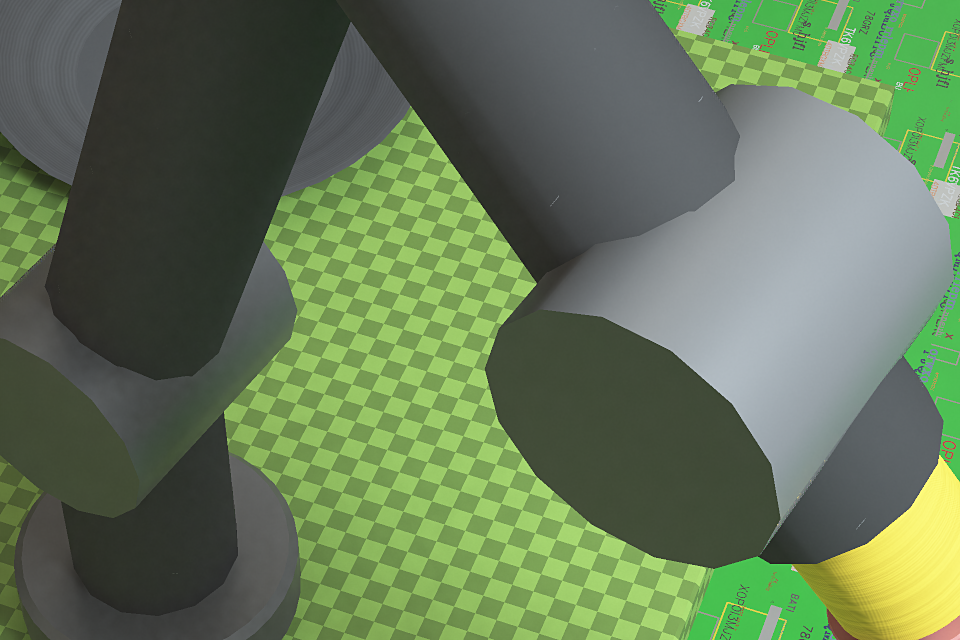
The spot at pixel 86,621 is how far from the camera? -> Roughly 1.196 m.
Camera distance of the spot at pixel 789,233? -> Roughly 0.758 m.
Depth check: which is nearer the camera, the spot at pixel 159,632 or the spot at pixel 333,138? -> The spot at pixel 159,632.
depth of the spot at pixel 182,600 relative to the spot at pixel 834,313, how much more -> Roughly 0.438 m.
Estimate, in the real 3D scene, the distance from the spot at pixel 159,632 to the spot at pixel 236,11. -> Roughly 0.422 m.
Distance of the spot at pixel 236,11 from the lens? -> Roughly 0.849 m.
